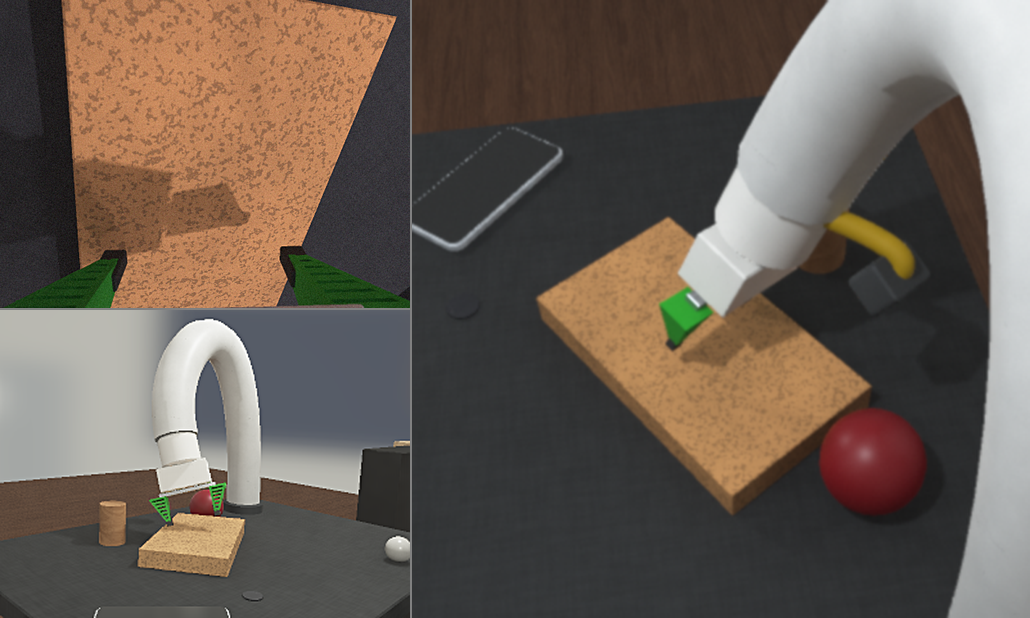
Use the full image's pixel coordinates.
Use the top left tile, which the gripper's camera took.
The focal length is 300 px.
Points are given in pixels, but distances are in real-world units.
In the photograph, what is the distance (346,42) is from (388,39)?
0.057 m

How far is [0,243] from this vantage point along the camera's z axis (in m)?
0.152

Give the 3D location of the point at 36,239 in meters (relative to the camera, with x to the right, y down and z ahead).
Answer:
(-0.088, 0.045, 0.157)

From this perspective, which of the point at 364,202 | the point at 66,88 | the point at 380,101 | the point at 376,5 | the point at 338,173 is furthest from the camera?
the point at 364,202

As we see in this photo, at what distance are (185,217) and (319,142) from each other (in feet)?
0.243

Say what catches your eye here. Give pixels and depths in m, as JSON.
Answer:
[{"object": "box", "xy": [209, 136], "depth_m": 0.125}]

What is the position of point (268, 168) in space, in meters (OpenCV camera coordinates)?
(0.031, 0.007, 0.144)

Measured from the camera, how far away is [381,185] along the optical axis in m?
0.223

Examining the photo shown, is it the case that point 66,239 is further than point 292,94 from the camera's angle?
Yes

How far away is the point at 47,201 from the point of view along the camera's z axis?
148mm

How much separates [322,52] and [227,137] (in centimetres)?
5.1

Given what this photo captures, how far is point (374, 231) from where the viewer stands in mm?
253

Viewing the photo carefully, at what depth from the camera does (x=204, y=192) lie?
0.458 ft

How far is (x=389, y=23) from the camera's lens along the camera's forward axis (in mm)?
123

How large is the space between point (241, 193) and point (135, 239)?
0.056 m

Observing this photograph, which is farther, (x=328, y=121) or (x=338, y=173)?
(x=338, y=173)

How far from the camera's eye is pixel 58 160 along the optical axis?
0.139 meters

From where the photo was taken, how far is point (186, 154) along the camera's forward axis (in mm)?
126
